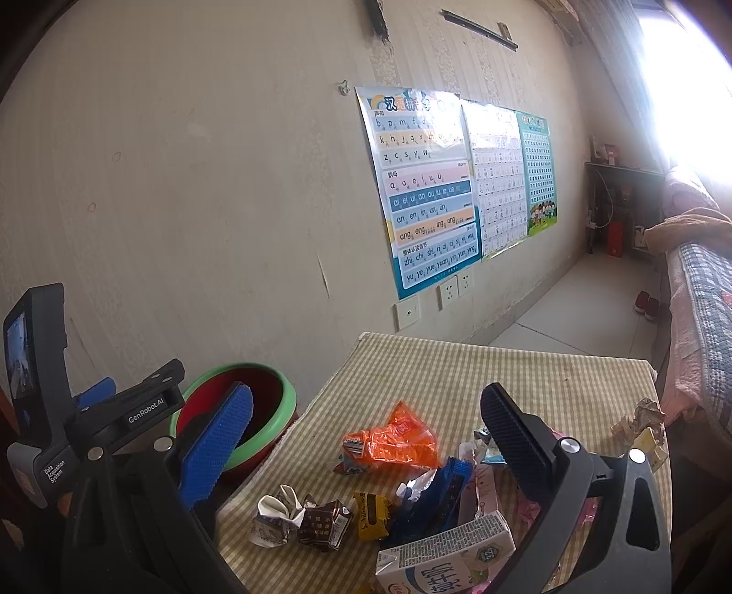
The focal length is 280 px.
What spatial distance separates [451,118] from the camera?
69.7 centimetres

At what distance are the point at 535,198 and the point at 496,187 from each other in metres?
0.366

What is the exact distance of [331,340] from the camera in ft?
2.345

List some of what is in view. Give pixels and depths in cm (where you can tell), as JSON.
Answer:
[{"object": "blue wrapper", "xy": [439, 496], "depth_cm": 19.1}, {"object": "white milk carton", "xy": [449, 555]}, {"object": "bed", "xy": [705, 311]}, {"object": "small yellow packet", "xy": [373, 514], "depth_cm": 21.2}, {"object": "orange wrapper", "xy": [394, 441], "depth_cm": 29.4}, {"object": "checked table", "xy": [458, 366], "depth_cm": 42.9}]

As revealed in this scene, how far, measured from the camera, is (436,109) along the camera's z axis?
0.659 m

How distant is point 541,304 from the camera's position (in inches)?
50.85

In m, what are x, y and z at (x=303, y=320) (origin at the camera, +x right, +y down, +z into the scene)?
(-0.149, 0.028, 0.652)

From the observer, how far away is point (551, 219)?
1.218 metres

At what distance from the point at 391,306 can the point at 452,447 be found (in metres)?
0.514

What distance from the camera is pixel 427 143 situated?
68.2 centimetres

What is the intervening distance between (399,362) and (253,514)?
33.1 centimetres

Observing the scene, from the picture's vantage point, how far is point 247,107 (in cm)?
42.7

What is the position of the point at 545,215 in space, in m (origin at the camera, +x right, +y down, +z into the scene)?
(0.911, -0.473, 1.166)

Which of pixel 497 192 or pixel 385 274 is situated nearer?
pixel 385 274

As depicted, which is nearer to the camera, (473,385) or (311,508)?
(311,508)

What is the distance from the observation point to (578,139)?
129.4cm

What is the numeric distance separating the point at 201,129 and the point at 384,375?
1.901ft

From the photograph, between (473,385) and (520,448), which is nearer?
(520,448)
